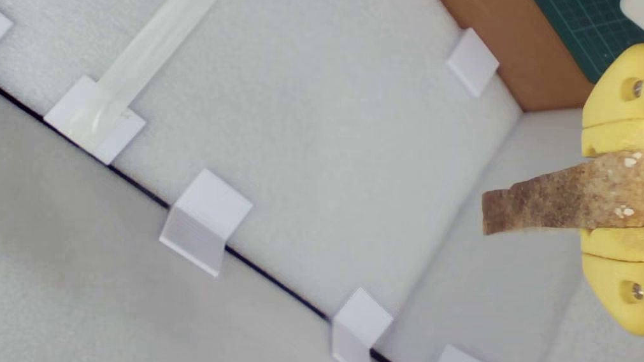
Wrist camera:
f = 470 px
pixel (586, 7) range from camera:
0.548 m.
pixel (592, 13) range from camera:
0.548 m.
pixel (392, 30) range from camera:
0.632 m.
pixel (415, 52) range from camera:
0.651 m.
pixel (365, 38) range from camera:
0.616 m.
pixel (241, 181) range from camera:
0.570 m.
